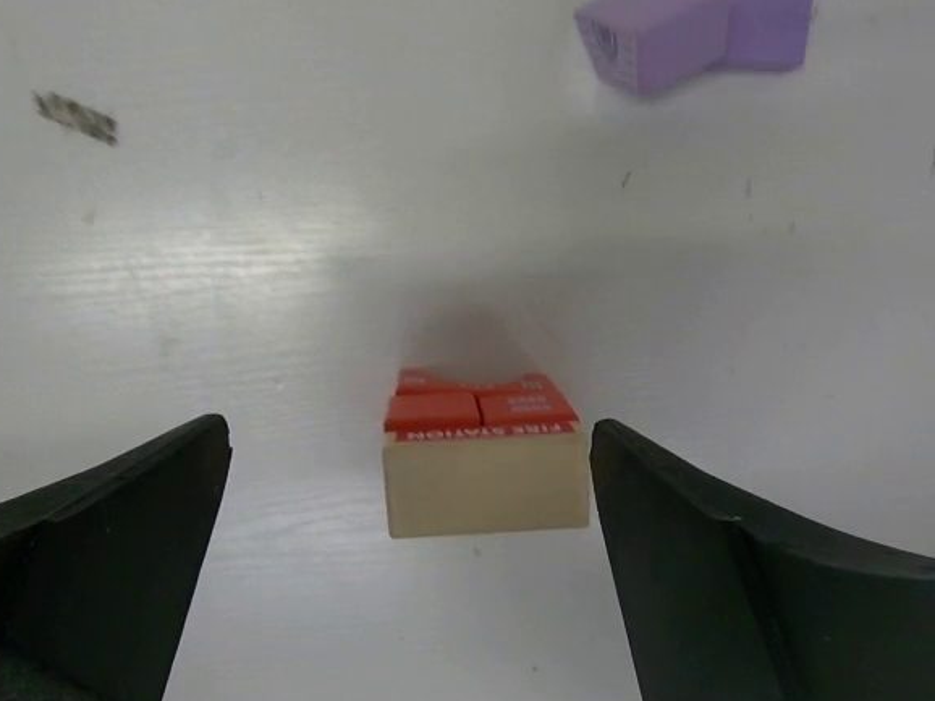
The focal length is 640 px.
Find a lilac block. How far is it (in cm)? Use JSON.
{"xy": [770, 4], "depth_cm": 21.6}
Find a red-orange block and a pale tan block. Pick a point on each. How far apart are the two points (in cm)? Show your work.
Red-orange block: pixel (411, 412), depth: about 20.1 cm
Pale tan block: pixel (523, 481), depth: about 18.3 cm
Offset in the image plane: about 3.7 cm
Depth offset = 20.1 - 18.3 = 1.8 cm
Straight-line distance = sqrt(offset in the image plane^2 + depth offset^2) = sqrt(3.7^2 + 1.8^2) = 4.1 cm
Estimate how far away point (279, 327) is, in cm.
24.9
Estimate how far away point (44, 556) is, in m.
0.08
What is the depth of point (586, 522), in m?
0.18
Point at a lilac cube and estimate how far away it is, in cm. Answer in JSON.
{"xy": [652, 33], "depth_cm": 18.7}
